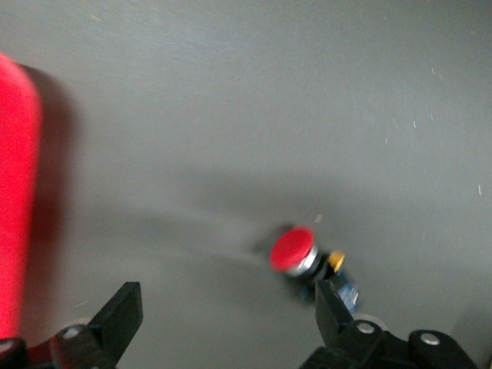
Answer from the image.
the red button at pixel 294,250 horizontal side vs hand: right
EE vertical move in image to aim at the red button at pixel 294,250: up
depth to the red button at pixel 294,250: 21.8 centimetres
